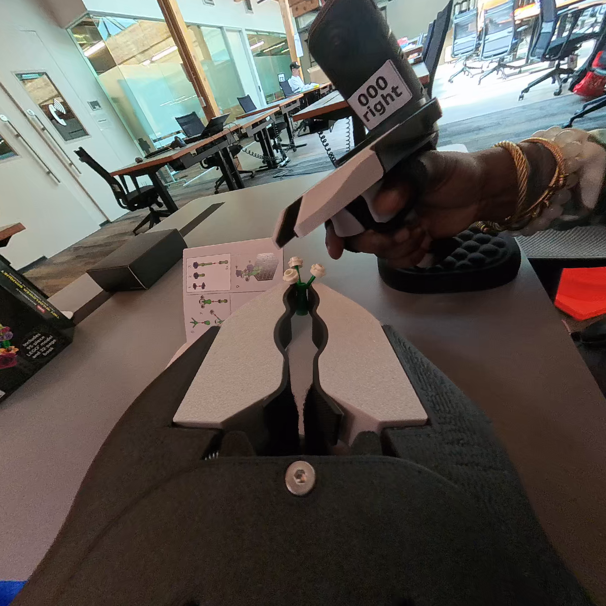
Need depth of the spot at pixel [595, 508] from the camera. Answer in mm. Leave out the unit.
113

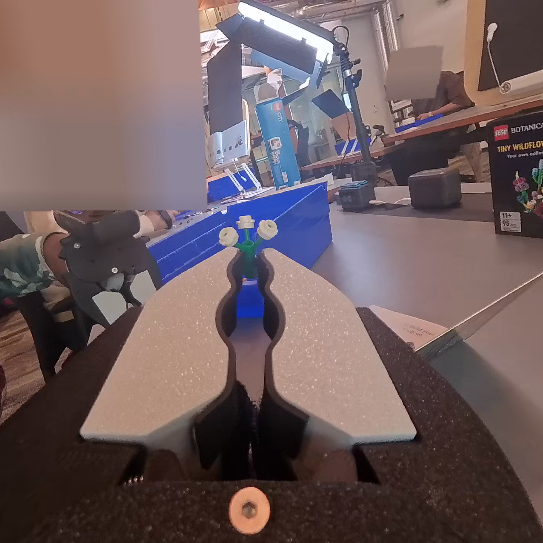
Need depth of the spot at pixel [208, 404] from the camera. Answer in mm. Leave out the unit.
68

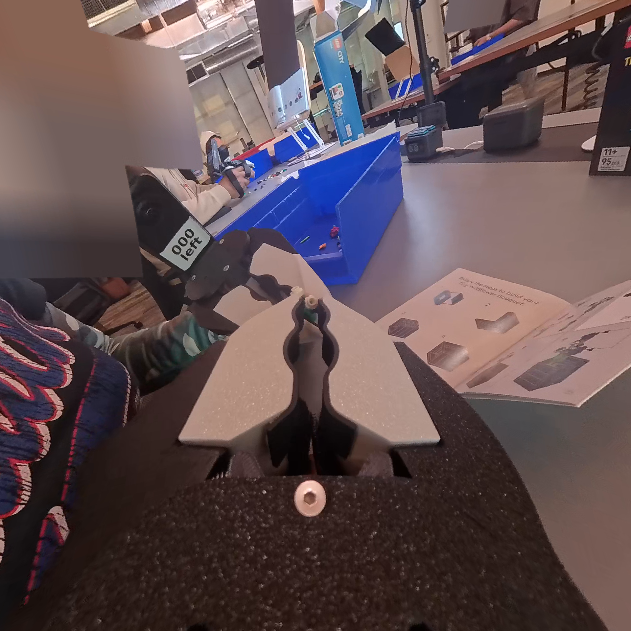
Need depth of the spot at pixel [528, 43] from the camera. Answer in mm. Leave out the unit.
1304

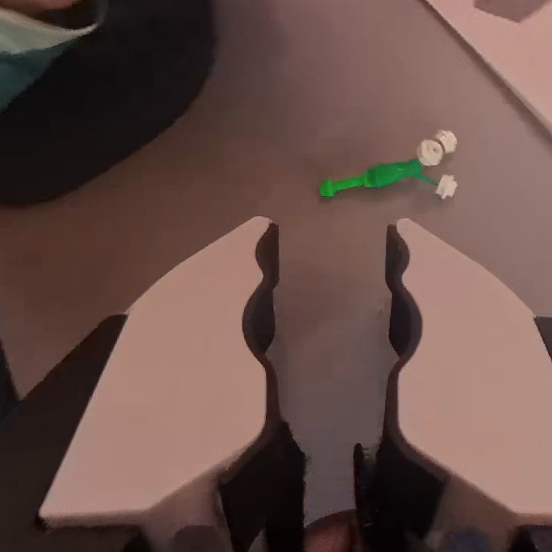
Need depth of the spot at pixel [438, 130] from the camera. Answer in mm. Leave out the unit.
165

